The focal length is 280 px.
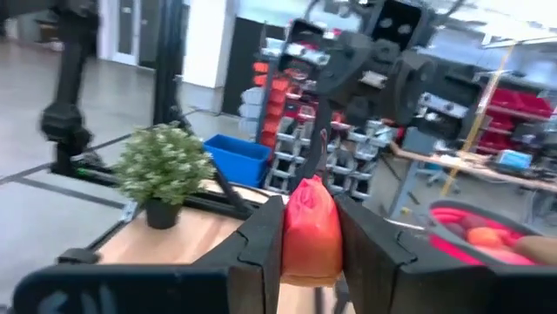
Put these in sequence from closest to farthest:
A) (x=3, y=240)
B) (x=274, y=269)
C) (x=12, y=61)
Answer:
(x=274, y=269), (x=3, y=240), (x=12, y=61)

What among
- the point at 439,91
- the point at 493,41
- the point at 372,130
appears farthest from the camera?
the point at 493,41

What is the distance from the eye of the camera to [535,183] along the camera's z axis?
2042 millimetres

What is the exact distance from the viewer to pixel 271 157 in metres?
2.48

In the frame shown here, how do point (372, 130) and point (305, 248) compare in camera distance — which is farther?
point (372, 130)

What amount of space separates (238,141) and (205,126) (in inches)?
58.01

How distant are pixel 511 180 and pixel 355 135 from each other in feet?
3.83

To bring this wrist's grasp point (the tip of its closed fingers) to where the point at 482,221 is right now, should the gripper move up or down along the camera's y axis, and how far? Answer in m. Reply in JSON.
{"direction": "down", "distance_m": 0.085}

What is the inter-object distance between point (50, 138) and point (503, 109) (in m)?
5.16

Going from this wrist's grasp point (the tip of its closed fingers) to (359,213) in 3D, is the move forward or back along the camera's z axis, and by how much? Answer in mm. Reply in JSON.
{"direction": "back", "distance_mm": 22}

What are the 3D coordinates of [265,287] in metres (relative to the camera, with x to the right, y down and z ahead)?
(-0.003, 0.028, 0.062)

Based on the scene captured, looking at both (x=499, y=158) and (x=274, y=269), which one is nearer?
(x=274, y=269)

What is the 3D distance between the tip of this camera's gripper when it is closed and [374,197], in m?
3.00

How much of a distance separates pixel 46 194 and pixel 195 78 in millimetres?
3417

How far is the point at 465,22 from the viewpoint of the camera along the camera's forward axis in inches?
167.81

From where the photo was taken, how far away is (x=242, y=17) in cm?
455.2

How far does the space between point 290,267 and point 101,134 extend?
11.590 ft

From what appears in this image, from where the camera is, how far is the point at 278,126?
2.48m

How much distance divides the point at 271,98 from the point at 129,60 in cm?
387.4

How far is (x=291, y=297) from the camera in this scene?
0.49 m

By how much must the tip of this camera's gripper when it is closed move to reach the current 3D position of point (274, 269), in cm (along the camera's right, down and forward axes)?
(-1.2, 1.2, -3.3)

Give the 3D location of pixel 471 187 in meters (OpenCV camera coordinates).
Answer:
(2.567, 0.384, 3.736)

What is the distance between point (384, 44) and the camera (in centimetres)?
27.3

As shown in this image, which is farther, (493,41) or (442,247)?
(493,41)

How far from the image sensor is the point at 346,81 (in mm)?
252

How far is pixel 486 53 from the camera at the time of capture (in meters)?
4.33

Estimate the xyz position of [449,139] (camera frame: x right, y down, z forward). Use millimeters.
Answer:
(165, -18, 271)
